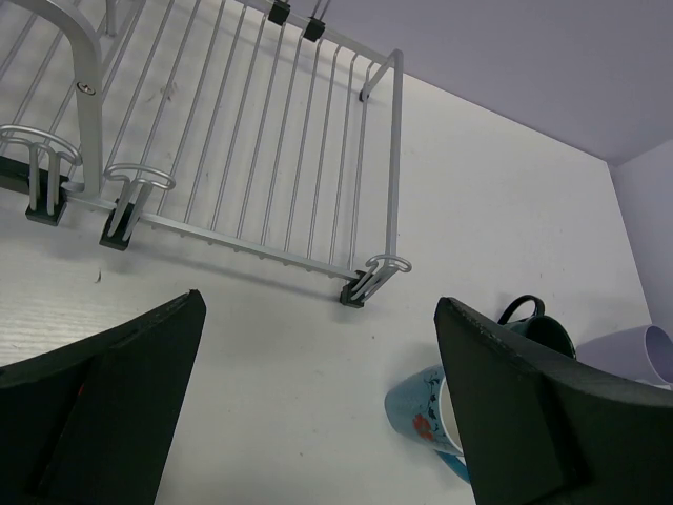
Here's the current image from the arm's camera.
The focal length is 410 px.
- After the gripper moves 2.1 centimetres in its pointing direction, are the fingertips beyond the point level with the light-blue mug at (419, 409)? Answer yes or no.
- No
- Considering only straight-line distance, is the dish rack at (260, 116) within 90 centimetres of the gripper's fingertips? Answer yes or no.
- Yes
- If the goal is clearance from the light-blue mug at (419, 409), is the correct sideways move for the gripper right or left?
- Left
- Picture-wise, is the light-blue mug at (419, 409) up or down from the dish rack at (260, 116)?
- Down
